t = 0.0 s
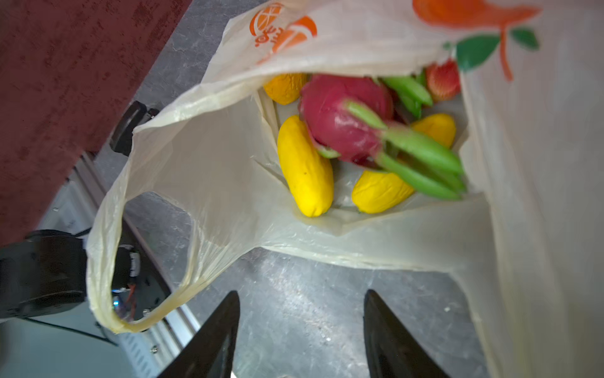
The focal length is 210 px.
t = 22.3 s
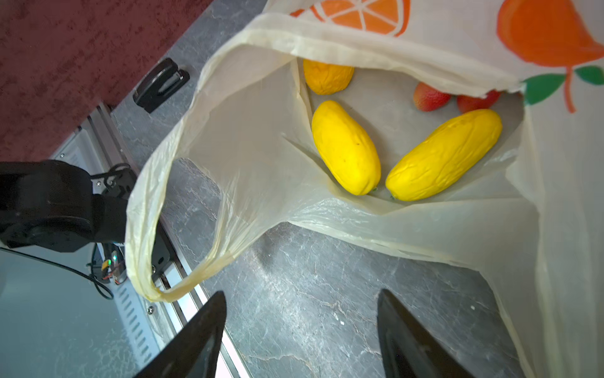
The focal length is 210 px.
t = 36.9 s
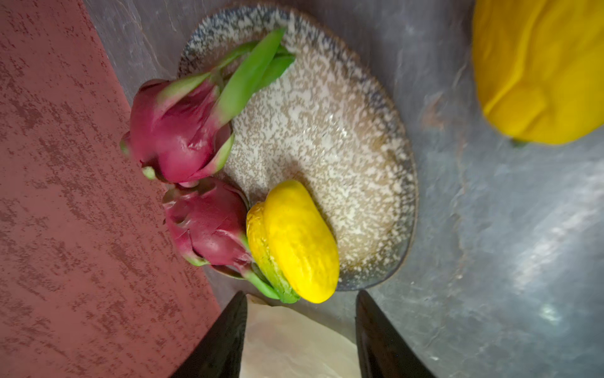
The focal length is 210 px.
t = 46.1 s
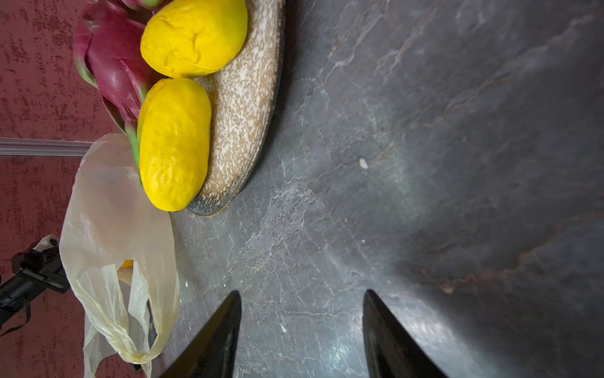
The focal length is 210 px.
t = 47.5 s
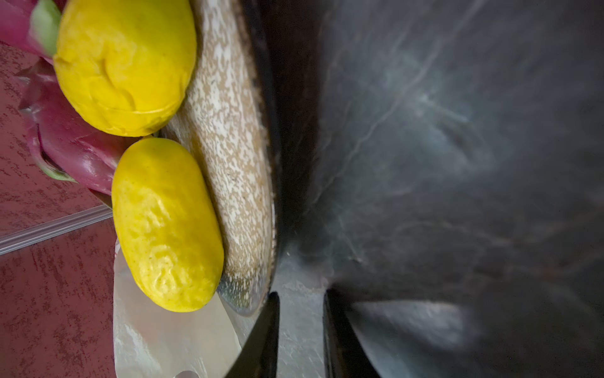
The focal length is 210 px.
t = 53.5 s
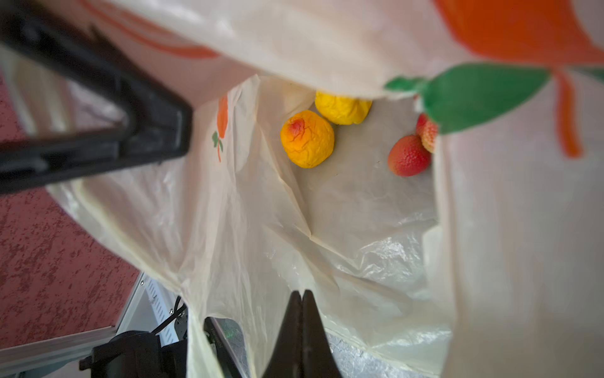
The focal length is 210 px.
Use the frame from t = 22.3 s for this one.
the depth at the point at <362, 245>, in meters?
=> Looks like 0.216 m.
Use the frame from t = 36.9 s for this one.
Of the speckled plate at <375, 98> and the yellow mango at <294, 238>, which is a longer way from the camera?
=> the yellow mango
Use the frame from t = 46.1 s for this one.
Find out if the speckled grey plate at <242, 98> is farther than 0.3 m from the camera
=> no
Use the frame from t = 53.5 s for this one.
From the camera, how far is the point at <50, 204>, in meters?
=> I'd estimate 0.371 m.
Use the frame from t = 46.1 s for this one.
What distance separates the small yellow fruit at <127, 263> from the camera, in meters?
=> About 0.286 m.
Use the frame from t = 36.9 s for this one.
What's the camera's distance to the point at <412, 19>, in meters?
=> I'd say 0.112 m.
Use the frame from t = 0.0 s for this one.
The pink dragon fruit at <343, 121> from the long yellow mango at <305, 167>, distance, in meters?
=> That's roughly 0.064 m.
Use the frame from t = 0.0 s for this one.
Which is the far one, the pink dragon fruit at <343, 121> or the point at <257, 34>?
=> The point at <257, 34> is more distant.
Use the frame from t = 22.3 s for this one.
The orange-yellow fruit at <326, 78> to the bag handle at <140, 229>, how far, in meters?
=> About 0.246 m apart.
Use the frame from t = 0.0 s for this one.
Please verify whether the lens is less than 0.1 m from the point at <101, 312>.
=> no
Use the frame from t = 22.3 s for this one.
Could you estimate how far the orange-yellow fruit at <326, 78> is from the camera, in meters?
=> Somewhere near 0.270 m.
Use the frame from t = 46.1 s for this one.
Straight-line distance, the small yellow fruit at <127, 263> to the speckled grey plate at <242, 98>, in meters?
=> It's about 0.272 m.
